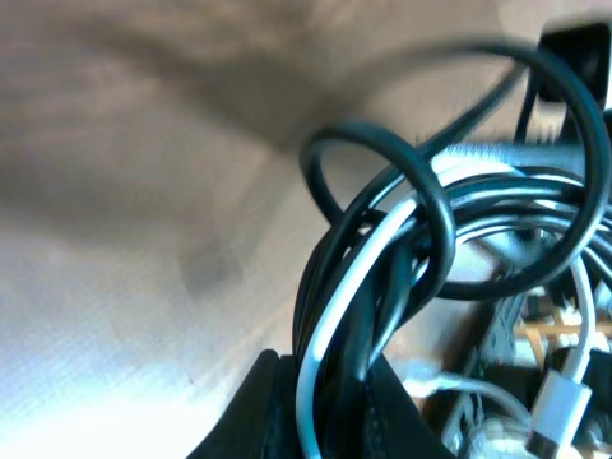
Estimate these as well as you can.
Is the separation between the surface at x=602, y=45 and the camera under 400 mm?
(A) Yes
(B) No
A

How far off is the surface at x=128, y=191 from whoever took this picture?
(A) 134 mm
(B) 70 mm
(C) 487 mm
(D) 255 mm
D

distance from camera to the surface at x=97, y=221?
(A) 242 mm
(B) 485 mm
A

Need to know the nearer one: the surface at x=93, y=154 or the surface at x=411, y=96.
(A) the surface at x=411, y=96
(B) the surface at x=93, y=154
B

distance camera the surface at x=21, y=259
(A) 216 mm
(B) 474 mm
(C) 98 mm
A

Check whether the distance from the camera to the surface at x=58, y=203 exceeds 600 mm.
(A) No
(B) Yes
A

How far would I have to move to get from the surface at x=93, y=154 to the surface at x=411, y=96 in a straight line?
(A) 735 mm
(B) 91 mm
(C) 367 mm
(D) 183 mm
C

